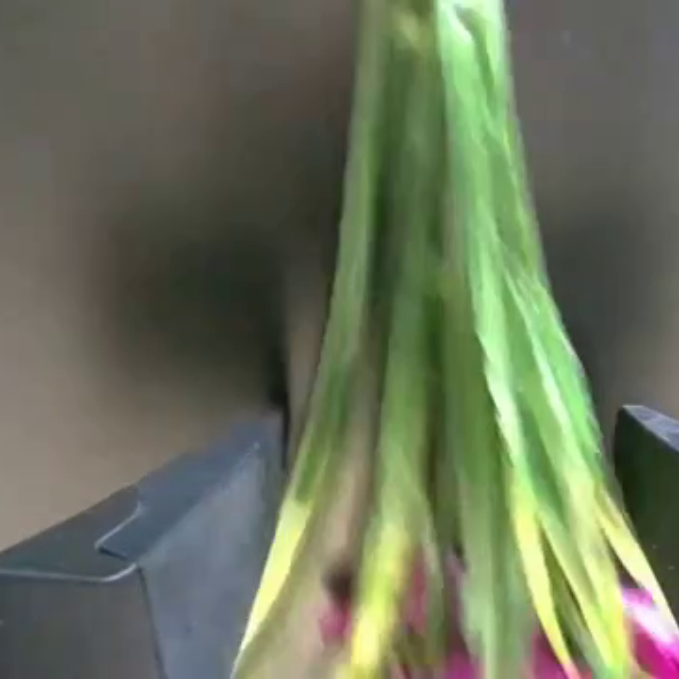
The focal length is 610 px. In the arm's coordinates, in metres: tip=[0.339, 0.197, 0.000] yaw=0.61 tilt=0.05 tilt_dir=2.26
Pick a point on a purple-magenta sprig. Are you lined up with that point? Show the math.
Purple-magenta sprig: pixel (449, 378)
Spot straight below the gripper: (464, 439)
Error right in the picture: about -0.004 m
Error up in the picture: about 0.014 m
Picture right, in the arm's axes = (cos(yaw), sin(yaw)) = (cos(0.61), sin(0.61)) = (0.820, 0.573)
Picture up, in the arm's axes = (-sin(yaw), cos(yaw)) = (-0.573, 0.820)
Move = error right * picture right + error up * picture up = -0.004 * (0.820, 0.573) + 0.014 * (-0.573, 0.820) = (-0.011, 0.009) m
Goal = tip + move = (0.339, 0.197) + (-0.011, 0.009) = (0.328, 0.206) m
Distance to move = sqrt((-0.011)^2 + 0.009^2) = 0.014 m
Lined up (within 0.02 m)? 0.014 < 0.02, so yes
